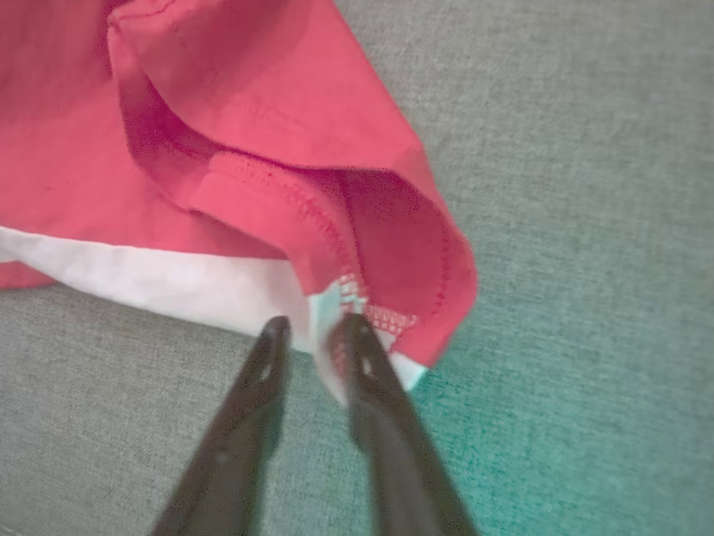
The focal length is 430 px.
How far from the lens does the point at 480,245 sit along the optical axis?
0.113 metres

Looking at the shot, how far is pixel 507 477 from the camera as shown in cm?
10.2

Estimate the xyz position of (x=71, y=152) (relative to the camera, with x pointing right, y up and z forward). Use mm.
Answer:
(-92, 38, 129)

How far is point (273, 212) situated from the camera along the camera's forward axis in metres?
0.103

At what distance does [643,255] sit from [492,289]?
3.6 centimetres

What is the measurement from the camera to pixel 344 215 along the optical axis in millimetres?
108

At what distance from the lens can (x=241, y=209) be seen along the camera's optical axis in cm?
10.5

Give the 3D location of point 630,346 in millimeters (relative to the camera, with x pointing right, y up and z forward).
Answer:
(64, -18, 104)

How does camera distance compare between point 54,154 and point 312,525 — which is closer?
point 312,525

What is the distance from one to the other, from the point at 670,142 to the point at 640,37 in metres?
0.032

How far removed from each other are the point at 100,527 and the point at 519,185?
6.18 inches

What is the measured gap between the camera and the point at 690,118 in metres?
0.115

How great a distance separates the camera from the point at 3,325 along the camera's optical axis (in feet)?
0.427

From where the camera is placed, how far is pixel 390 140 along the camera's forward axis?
4.41 inches

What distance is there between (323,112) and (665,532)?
0.129m

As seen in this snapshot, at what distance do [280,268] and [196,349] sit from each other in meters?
0.037

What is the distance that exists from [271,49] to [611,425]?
132 mm

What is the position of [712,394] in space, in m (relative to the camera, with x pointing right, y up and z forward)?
(0.080, -0.028, 0.100)

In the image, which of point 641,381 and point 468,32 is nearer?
point 641,381

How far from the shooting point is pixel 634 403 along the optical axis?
0.102 m
